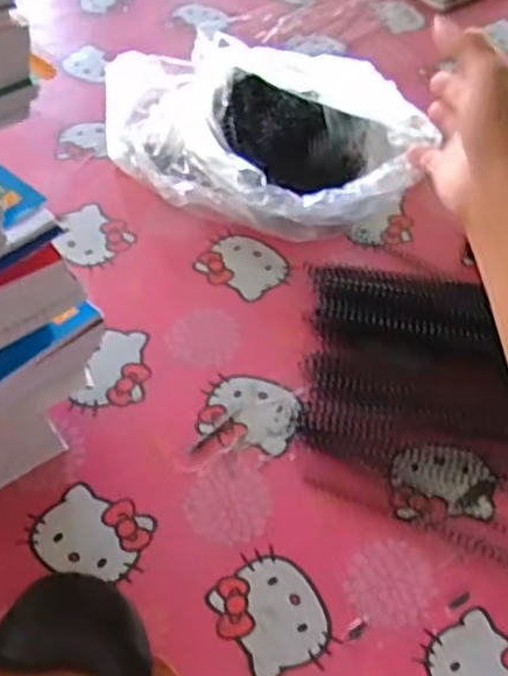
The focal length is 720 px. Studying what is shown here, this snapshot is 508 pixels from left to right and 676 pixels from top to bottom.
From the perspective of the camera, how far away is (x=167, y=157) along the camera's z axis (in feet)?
2.43

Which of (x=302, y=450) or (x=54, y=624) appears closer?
(x=54, y=624)

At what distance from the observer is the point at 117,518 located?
1.715 ft

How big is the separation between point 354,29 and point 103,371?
2.030 ft

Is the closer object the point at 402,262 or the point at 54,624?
the point at 54,624

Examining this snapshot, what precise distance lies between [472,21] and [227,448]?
71.4 cm

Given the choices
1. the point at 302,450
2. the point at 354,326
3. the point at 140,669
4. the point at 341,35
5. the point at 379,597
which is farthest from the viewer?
the point at 341,35

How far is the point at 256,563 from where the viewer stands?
510mm

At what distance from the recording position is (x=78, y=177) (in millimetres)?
749

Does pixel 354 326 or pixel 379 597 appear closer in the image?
pixel 379 597

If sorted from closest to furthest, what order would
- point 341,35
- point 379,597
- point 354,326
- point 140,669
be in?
point 140,669
point 379,597
point 354,326
point 341,35

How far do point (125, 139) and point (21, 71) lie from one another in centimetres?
46.4

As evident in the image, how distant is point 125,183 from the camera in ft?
2.44

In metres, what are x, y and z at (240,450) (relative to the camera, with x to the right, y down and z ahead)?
(-0.011, 0.091, 0.568)

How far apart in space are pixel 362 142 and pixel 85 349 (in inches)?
15.93

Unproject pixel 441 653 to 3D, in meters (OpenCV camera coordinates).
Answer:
(0.129, 0.218, 0.482)

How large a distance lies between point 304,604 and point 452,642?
105 mm

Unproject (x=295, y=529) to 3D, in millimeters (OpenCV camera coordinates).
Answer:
(31, 144, 527)

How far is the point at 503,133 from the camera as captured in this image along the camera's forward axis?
0.38 m

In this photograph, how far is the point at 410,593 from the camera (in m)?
0.51

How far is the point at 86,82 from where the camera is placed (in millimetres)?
846

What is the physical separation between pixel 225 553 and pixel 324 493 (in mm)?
91

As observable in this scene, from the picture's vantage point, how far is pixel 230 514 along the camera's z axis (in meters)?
0.53
